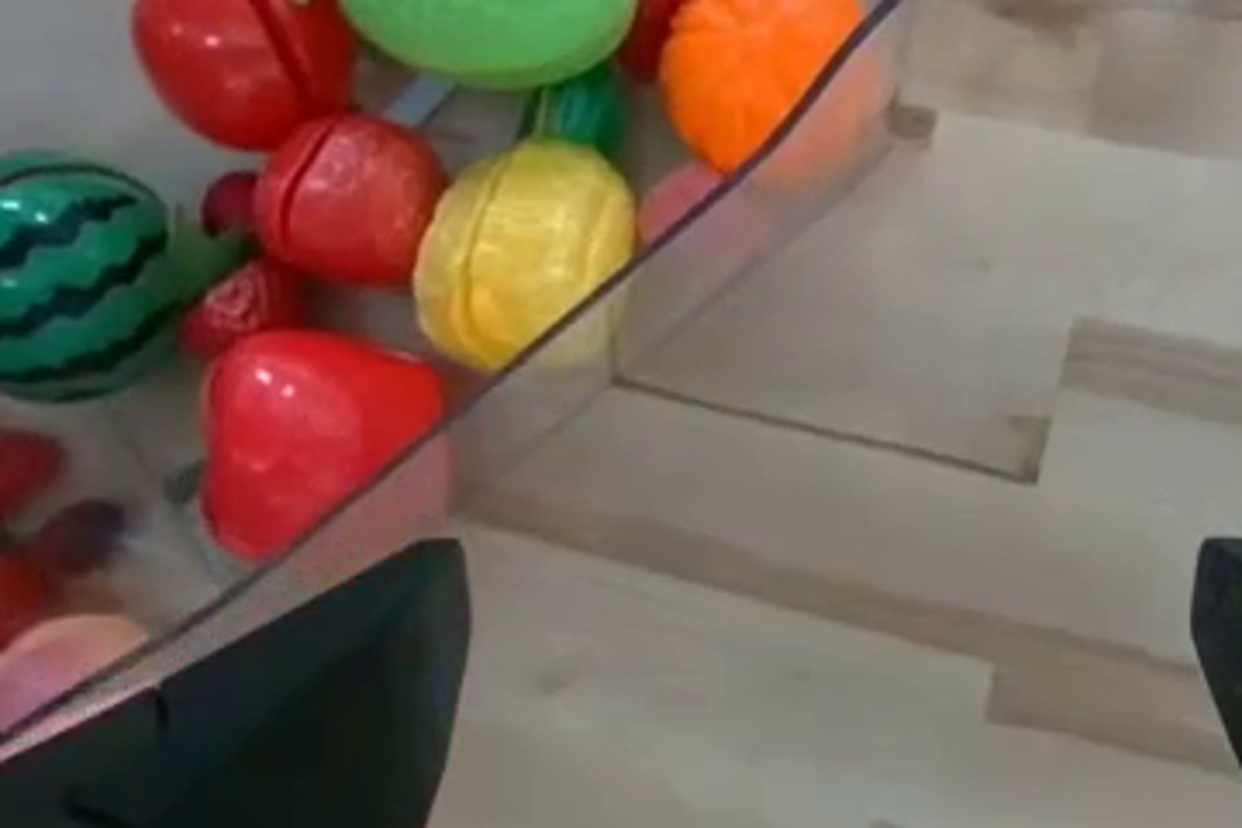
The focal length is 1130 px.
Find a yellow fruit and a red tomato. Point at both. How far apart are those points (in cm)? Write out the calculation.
Yellow fruit: pixel (529, 239), depth ~ 25.4 cm
Red tomato: pixel (246, 53), depth ~ 26.8 cm
Gap in the image plane ~ 8.5 cm
Depth gap = 26.8 - 25.4 = 1.4 cm
Straight-line distance = sqrt(gap in the image plane**2 + depth gap**2) = sqrt(8.5**2 + 1.4**2) = 8.6 cm
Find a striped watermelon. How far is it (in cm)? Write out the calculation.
Position in the image: (60, 274)
Edge pixels: (1, 390), (110, 171)
Span in pixels = sqrt((110 - 1)**2 + (390 - 171)**2) = 245 px
Real span ~ 5.9 cm
Depth = focal length * real span / span in pixels = 1130 * 5.9 / 245 = 27.2 cm
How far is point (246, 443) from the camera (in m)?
0.255
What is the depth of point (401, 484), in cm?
30.2
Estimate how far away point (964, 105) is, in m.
0.287
